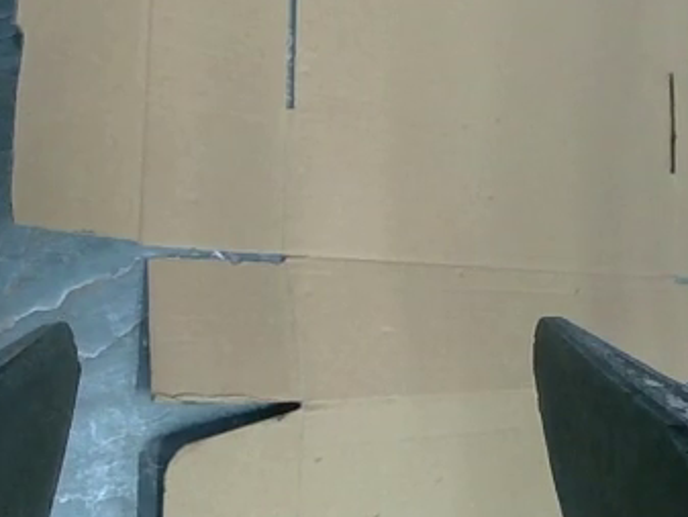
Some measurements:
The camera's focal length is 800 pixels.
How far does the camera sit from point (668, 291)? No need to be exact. 46 cm.
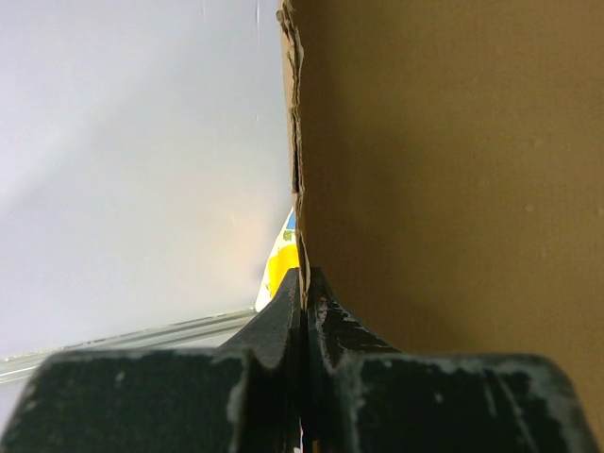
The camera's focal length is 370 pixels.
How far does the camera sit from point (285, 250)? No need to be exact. 60 cm.
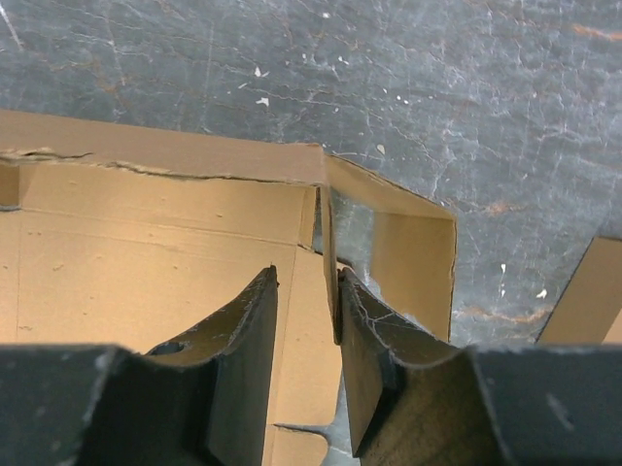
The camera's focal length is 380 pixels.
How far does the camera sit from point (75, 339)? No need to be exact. 35 cm.
